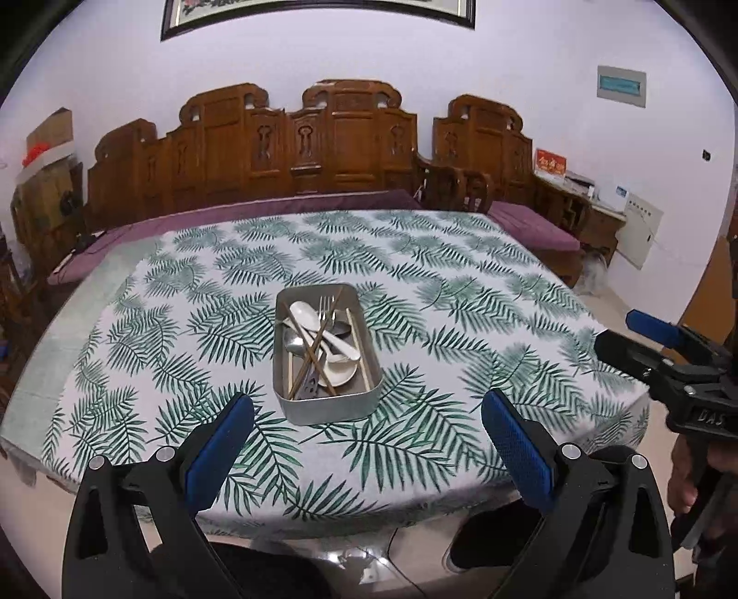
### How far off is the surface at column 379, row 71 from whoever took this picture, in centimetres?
111.3 centimetres

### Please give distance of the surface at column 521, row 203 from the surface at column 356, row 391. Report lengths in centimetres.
176.2 centimetres

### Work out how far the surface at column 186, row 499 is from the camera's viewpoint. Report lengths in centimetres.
5.6 centimetres

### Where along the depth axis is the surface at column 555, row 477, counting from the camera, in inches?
2.4 inches

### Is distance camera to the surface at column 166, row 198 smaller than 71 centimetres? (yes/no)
No

